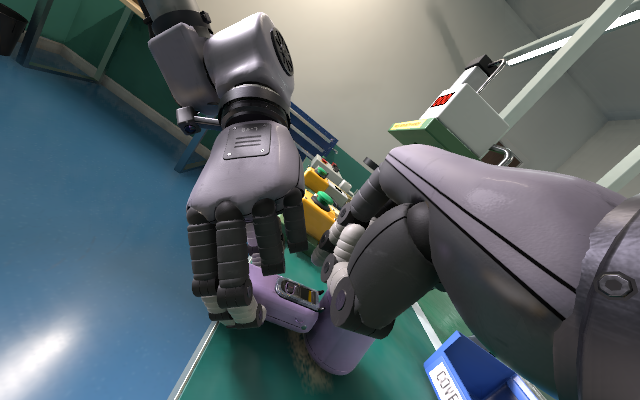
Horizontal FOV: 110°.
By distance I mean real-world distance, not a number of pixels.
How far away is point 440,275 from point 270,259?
11.5cm

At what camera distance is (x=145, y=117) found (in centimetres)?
218.9

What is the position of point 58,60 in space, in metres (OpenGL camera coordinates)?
(-2.266, 1.209, -1.968)

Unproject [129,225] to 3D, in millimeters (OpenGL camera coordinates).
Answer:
(-929, -124, -1107)

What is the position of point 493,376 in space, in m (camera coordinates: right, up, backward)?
(0.249, -0.253, -0.326)

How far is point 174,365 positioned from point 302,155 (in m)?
1.496

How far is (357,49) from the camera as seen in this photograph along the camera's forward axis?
2082mm

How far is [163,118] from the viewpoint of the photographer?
222.3cm

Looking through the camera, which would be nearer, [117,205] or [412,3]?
[117,205]

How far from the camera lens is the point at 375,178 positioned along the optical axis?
128 millimetres

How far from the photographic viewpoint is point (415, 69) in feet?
6.991

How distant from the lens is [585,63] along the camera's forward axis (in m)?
1.968

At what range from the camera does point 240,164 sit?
0.515ft

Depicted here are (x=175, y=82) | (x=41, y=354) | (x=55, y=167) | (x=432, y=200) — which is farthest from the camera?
(x=55, y=167)

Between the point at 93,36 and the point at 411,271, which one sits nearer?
the point at 411,271

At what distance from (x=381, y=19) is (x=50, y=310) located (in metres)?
2.719

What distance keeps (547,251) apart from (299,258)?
0.309m

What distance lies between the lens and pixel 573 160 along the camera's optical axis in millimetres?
2313

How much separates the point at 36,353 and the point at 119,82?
2445 mm

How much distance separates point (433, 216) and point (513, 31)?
119.51 inches

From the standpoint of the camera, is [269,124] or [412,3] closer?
[269,124]

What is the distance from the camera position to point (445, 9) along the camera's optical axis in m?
2.002

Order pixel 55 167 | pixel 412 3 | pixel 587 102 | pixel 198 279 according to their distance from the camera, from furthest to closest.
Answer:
1. pixel 587 102
2. pixel 412 3
3. pixel 55 167
4. pixel 198 279
